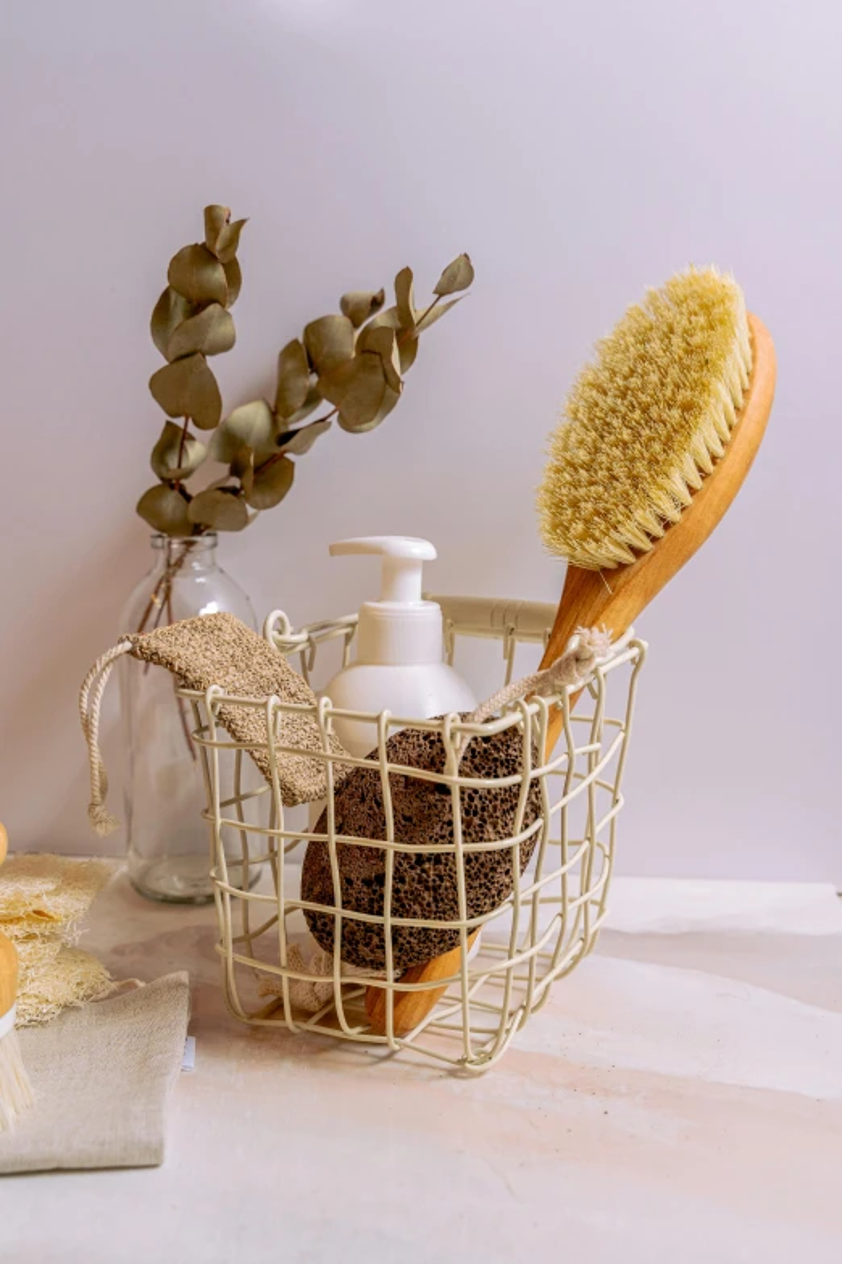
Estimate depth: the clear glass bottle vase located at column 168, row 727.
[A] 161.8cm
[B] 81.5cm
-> [B] 81.5cm
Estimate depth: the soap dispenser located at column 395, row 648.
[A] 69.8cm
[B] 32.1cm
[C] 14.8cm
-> [A] 69.8cm
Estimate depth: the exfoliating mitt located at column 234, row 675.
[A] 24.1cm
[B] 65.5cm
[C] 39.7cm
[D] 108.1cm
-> [B] 65.5cm
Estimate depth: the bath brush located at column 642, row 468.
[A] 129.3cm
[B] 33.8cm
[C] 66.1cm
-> [C] 66.1cm
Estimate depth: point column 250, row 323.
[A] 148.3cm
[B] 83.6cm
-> [B] 83.6cm
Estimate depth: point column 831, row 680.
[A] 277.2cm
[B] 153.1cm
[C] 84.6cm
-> [C] 84.6cm
